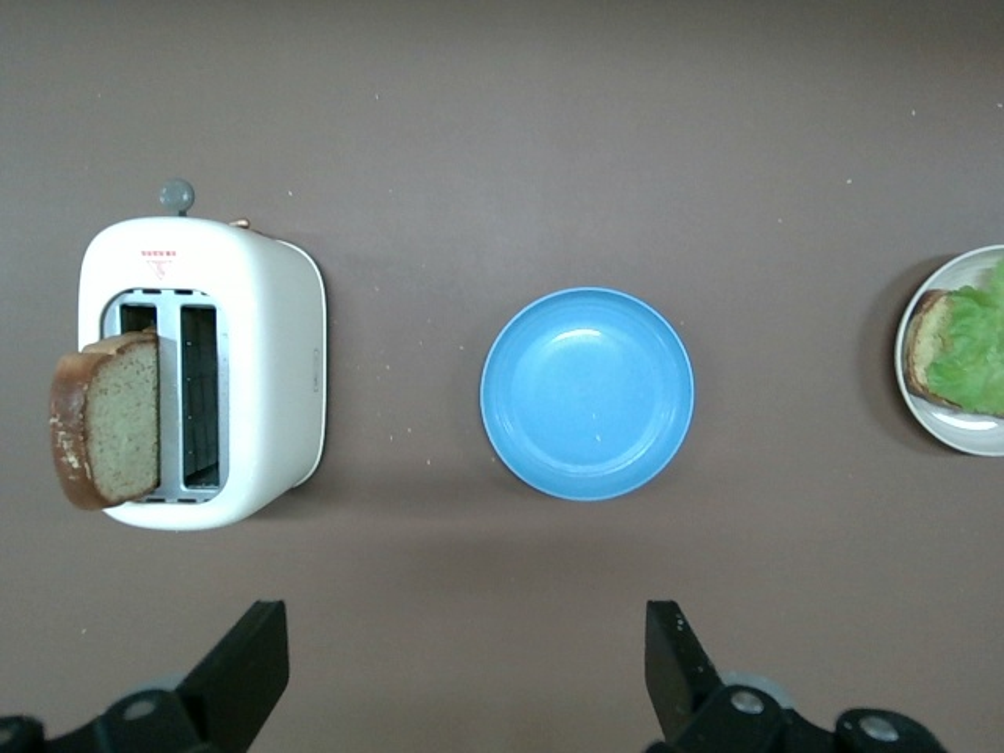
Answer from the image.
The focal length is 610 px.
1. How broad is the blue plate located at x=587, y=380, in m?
0.198 m, roughly.
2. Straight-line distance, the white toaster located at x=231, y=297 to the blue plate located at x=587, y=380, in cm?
roughly 31.6 cm
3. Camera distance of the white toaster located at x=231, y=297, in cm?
41.7 cm.
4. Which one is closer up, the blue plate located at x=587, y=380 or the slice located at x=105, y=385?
The slice sits closer.
